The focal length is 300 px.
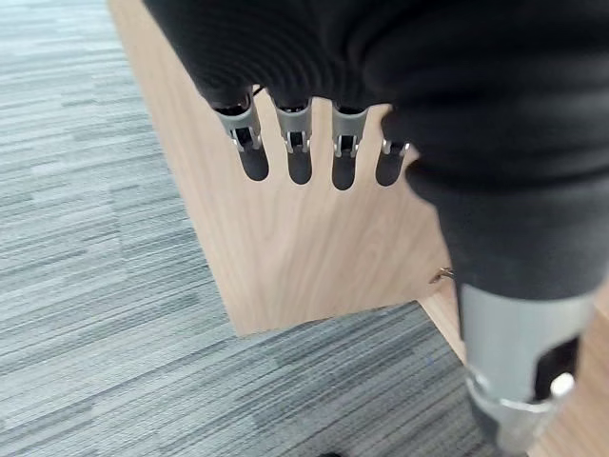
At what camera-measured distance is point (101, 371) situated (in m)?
0.445

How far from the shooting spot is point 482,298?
0.228ft

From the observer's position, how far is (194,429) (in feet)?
1.378

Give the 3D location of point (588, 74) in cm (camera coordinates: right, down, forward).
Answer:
(3.8, -2.4, 4.0)

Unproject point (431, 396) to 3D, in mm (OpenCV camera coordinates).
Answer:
(203, 253, 500)

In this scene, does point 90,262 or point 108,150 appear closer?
point 90,262

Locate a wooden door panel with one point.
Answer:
(284,256)

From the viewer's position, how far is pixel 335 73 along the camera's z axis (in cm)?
6.9

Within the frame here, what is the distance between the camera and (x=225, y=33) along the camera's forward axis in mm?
62

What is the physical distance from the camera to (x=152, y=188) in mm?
644

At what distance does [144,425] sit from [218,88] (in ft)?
1.605

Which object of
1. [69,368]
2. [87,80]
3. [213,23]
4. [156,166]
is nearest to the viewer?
[213,23]

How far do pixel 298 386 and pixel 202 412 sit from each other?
14.4 cm

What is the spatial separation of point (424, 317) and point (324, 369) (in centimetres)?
22.5

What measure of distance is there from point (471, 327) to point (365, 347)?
18.58 inches

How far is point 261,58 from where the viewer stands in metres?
0.068

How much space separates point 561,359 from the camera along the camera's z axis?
0.072 m
